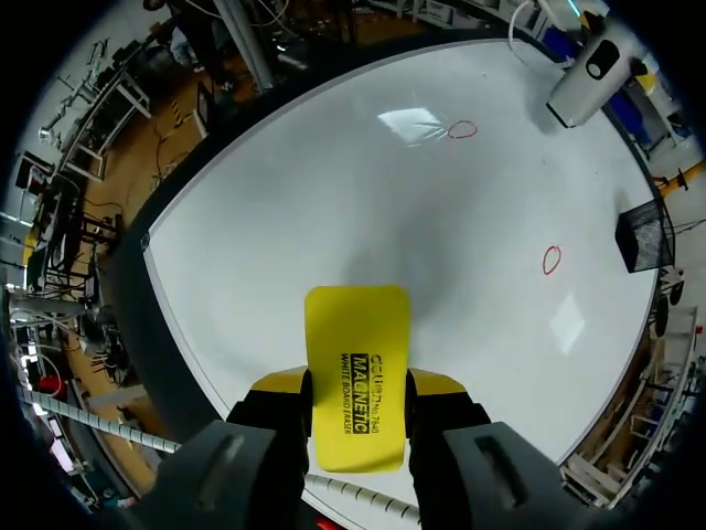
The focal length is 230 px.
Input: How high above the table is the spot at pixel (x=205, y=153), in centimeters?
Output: 0.0 cm
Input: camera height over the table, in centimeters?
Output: 18.1 cm
